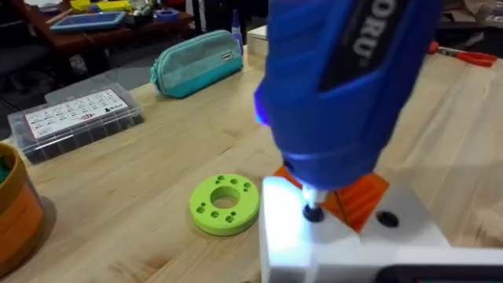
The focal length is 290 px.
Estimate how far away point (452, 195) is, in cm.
38.6
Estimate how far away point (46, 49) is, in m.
2.048
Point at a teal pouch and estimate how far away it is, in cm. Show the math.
Pixel: (203, 59)
Endpoints: (184, 42), (206, 85)
Size in pixels = sqrt((206 - 184)^2 + (85 - 42)^2) = 48 px
Real size ≈ 10.0 cm
Depth = focal length * real size / size in pixels = 290 * 10.0 / 48 = 60.4 cm
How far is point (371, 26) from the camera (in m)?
0.086
